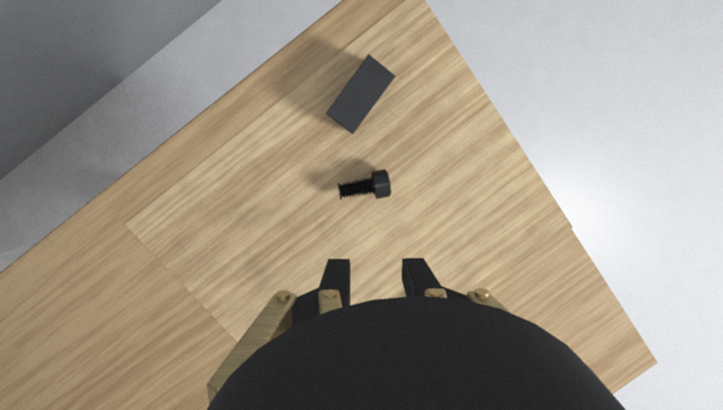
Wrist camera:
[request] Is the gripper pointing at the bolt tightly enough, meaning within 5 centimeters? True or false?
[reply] True
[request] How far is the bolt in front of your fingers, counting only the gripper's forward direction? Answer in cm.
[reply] Approx. 26.7 centimeters
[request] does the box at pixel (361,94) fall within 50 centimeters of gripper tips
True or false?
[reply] True
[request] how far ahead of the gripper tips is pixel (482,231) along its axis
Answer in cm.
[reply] Approx. 29.3 centimeters
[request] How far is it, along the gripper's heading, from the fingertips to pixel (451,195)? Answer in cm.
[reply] Approx. 29.4 centimeters
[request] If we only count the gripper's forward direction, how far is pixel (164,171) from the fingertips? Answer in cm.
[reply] Approx. 27.9 centimeters
